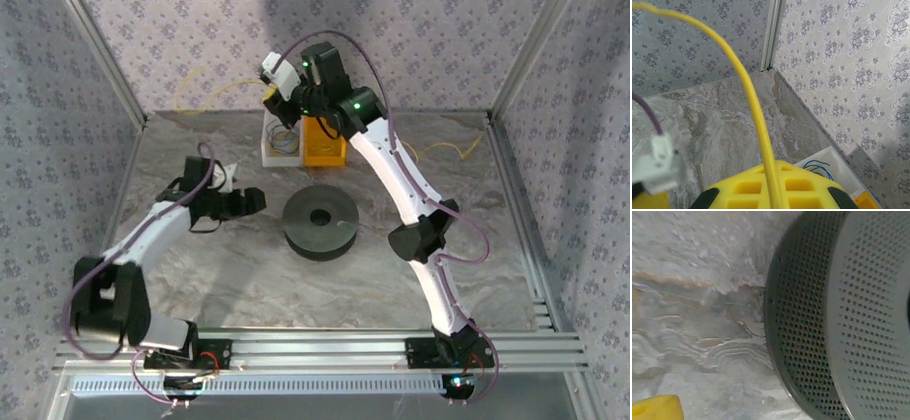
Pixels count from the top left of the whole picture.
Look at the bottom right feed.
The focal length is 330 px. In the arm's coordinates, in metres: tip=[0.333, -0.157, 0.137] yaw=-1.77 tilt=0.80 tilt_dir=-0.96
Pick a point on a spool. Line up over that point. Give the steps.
Spool: at (872, 328)
Where the gripper would land: (675, 363)
Gap right in the image ≈ 0.095 m
Gap up in the image ≈ 0.020 m
Image right, in the arm's axes = (cos(yaw), sin(yaw)) = (cos(-1.77), sin(-1.77)) = (-0.198, -0.980)
Image up, in the arm's axes = (-sin(yaw), cos(yaw)) = (0.980, -0.198)
Move = gap right × image right + gap up × image up = 0.095 × (-0.198, -0.980) + 0.020 × (0.980, -0.198) = (0.001, -0.097) m
Goal = tip + move = (0.333, -0.157) + (0.001, -0.097) = (0.334, -0.254) m
Distance to move = √(0.001² + (-0.097)²) = 0.097 m
Lined up already (within 0.02 m)? 0.097 ≥ 0.02, so no
